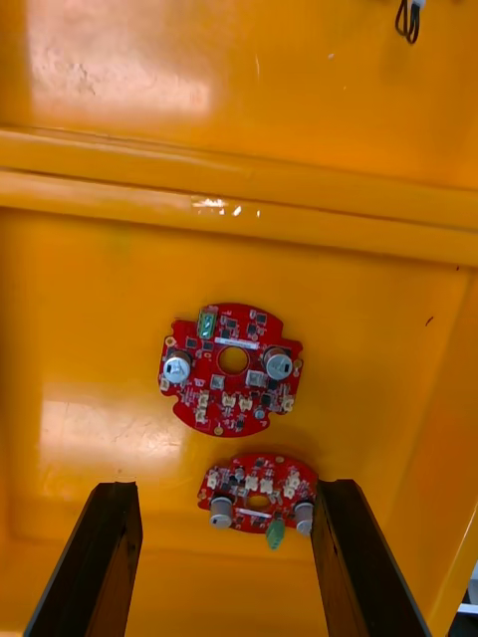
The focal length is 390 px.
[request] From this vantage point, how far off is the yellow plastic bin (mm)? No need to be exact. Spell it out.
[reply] two hundred twenty-five millimetres
